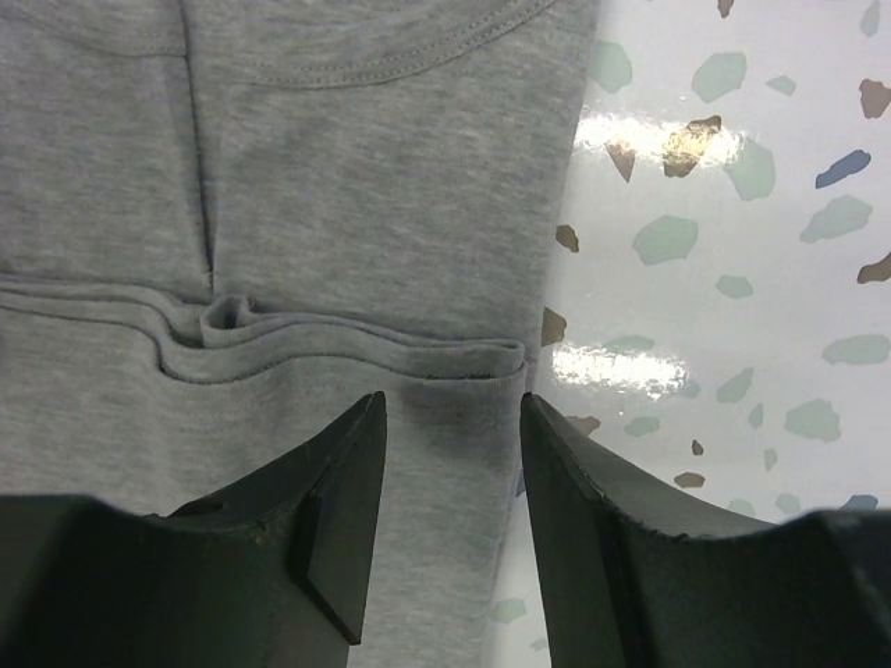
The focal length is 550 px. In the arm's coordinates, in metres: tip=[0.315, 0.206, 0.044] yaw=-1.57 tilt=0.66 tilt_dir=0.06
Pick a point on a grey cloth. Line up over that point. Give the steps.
Grey cloth: pixel (357, 159)
Going straight down, the gripper lands at: (454, 391)
Gap right in the picture ≈ -0.030 m
Gap up in the picture ≈ 0.069 m
Picture right, in the arm's axes = (cos(yaw), sin(yaw)) = (cos(-1.57), sin(-1.57)) = (0.001, -1.000)
Picture up, in the arm's axes = (-sin(yaw), cos(yaw)) = (1.000, 0.001)
Move = gap right × picture right + gap up × picture up = -0.030 × (0.001, -1.000) + 0.069 × (1.000, 0.001) = (0.069, 0.030) m
Goal = tip + move = (0.315, 0.206) + (0.069, 0.030) = (0.384, 0.236) m
Distance to move = √(0.069² + 0.030²) = 0.075 m
Lined up already (within 0.02 m)? 0.075 ≥ 0.02, so no
